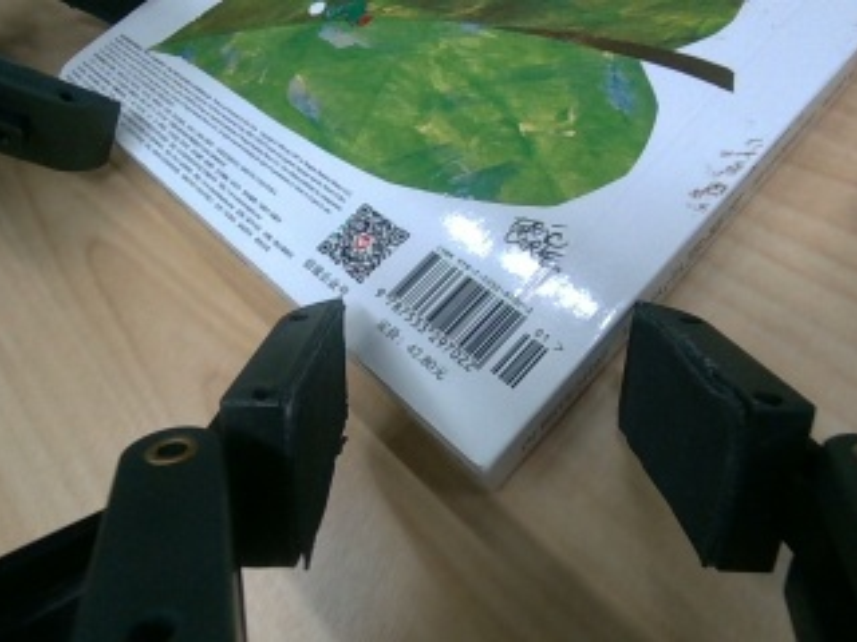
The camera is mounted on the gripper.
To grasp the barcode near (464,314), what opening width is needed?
0.011 metres.
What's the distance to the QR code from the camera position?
0.115 metres.
